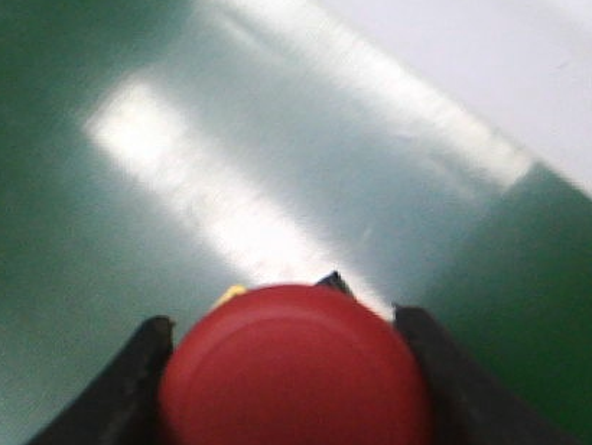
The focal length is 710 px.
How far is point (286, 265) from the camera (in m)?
0.180
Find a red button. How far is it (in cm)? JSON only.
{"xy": [298, 426], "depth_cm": 9.0}
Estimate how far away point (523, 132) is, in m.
0.248
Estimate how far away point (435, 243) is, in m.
0.177
